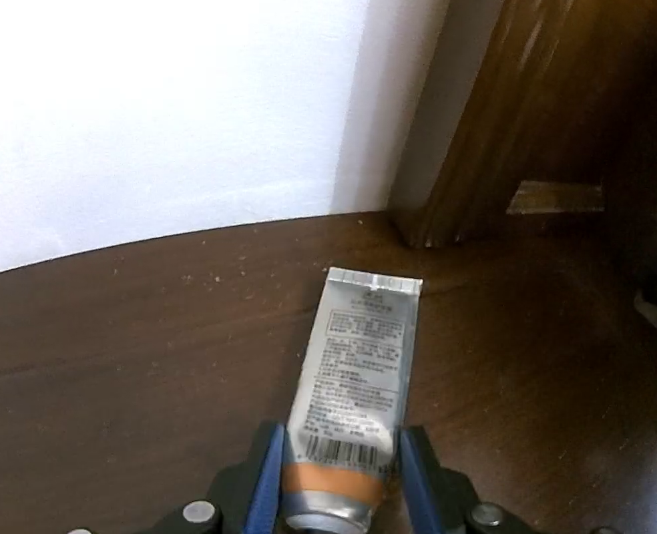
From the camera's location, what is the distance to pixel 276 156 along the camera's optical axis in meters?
0.189

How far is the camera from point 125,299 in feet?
0.541

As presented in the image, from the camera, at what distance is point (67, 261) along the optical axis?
17.5 centimetres

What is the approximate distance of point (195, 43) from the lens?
0.456 feet

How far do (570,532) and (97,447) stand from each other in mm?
186

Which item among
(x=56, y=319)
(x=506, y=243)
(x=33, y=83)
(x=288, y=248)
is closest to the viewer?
(x=33, y=83)

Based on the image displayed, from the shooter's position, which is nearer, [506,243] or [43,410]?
[43,410]

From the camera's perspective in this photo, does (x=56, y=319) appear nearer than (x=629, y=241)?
Yes

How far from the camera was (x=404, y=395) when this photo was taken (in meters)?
0.133

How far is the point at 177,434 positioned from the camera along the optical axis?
0.418 ft

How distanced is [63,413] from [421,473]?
12.9 cm

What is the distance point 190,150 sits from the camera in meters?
0.171

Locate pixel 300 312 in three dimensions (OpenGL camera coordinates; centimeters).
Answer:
(-1.2, -2.0, -17.5)

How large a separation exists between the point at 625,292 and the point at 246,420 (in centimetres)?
26.5

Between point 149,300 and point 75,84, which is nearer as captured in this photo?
point 75,84

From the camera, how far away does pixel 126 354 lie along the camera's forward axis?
0.480 ft

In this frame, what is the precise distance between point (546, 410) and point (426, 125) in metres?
0.146

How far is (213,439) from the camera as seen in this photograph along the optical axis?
129 mm

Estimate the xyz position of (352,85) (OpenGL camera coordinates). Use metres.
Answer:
(0.011, 0.085, -0.176)

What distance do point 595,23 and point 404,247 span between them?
0.165 metres

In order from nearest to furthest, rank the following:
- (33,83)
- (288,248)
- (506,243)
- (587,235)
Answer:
(33,83) < (288,248) < (506,243) < (587,235)

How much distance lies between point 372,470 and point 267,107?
151 mm

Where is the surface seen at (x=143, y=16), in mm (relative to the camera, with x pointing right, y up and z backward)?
(-69, 98, -123)
